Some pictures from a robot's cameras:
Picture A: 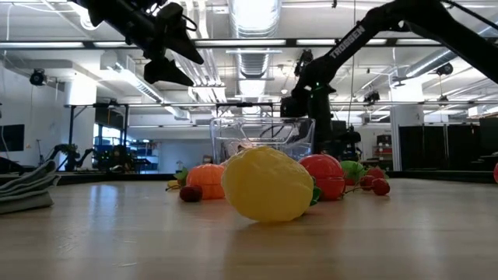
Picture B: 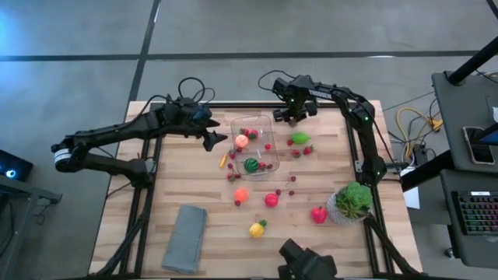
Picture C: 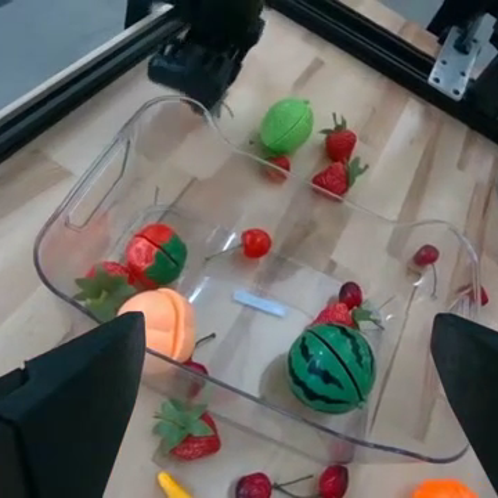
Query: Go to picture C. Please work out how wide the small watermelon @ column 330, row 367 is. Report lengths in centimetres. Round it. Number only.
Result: 6
